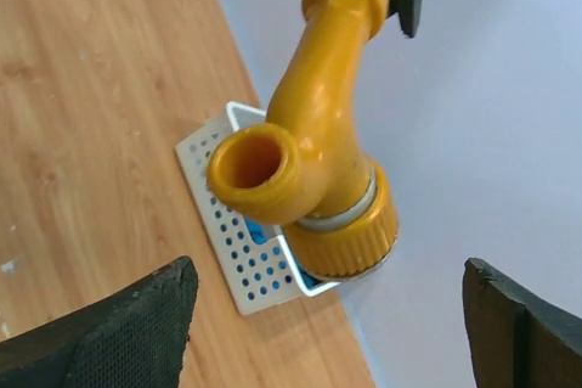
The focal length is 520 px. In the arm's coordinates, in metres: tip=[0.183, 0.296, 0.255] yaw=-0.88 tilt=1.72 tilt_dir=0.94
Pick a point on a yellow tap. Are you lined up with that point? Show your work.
Yellow tap: at (293, 174)
Spot straight below the gripper: left of the image
Offset right in the image ≈ -0.039 m (measured in the arm's xy plane; from this camera angle, the point appears right of the landing spot)
Offset up in the image ≈ -0.017 m
Image right, in the arm's axes = (cos(yaw), sin(yaw)) = (cos(-0.88), sin(-0.88)) = (0.637, -0.771)
Image up, in the arm's axes = (-sin(yaw), cos(yaw)) = (0.771, 0.637)
Move = offset right × image right + offset up × image up = -0.039 × (0.637, -0.771) + (-0.017) × (0.771, 0.637) = (-0.038, 0.019) m
New position = tip + move = (0.183, 0.296) + (-0.038, 0.019) = (0.145, 0.315) m
Distance to move = √((-0.038)² + 0.019²) = 0.042 m
Lined up (within 0.02 m)? 0.042 ≥ 0.02, so no
